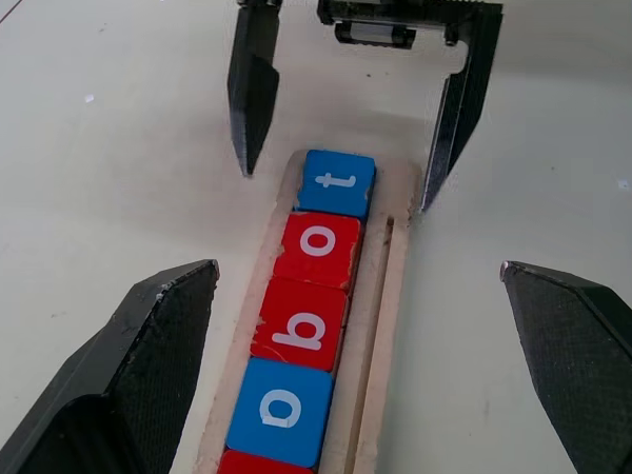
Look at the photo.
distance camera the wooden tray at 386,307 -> Around 16.2cm
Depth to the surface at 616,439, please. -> Around 6.2cm
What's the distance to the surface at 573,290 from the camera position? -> Around 7.4cm
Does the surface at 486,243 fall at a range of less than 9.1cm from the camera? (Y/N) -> N
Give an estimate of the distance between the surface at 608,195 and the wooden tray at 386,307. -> Around 11.3cm
